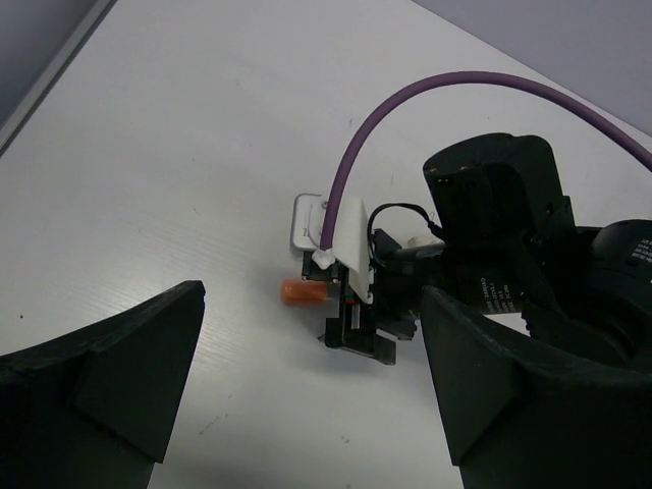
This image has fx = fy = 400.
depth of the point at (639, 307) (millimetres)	186
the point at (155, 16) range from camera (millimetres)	454
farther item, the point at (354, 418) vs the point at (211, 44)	point at (211, 44)
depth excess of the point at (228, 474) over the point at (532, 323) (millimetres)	116
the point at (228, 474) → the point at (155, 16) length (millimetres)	487
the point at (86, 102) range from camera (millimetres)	398
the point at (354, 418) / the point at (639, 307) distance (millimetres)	274
